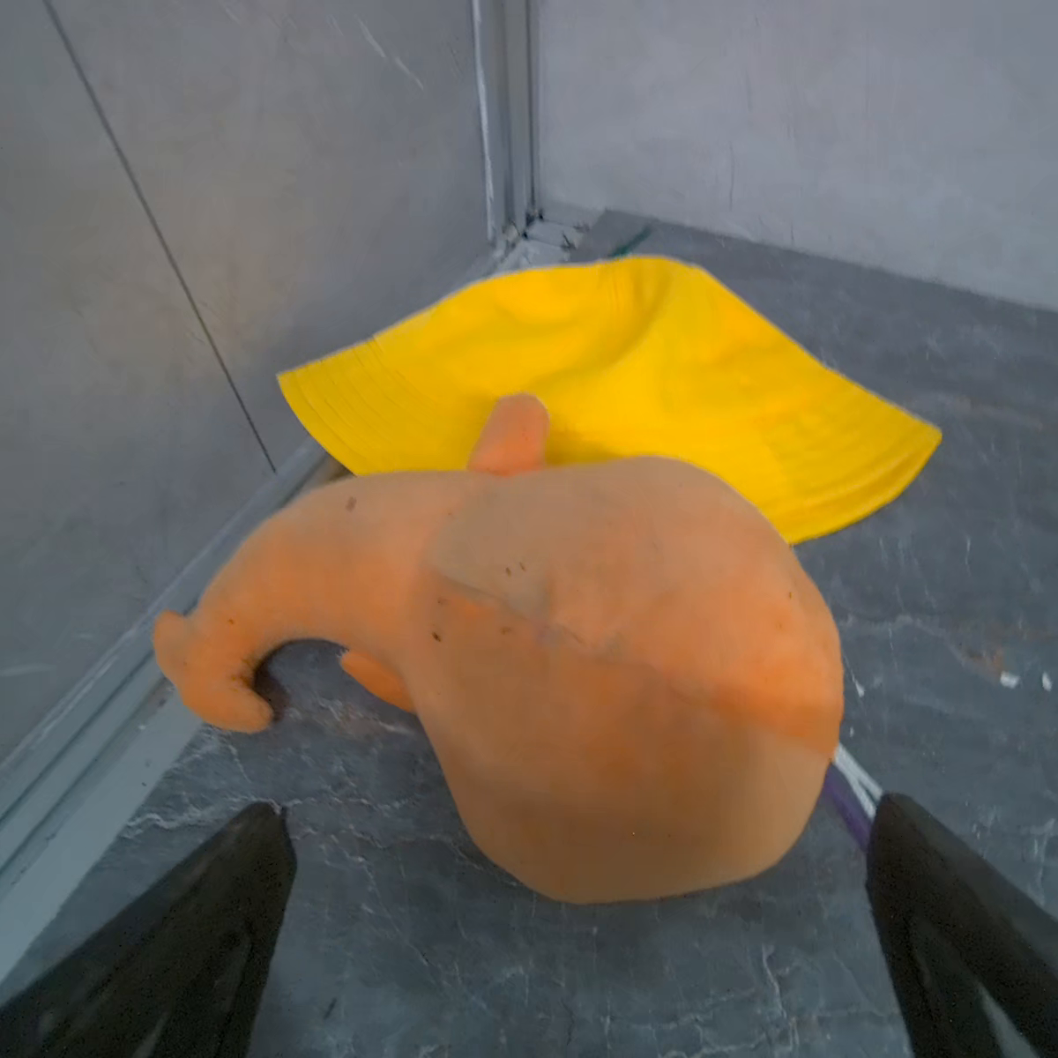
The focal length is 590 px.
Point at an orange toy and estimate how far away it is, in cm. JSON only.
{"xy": [601, 659], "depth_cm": 13.0}
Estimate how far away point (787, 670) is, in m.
0.14
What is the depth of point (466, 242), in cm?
43.8
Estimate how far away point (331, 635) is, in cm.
18.8
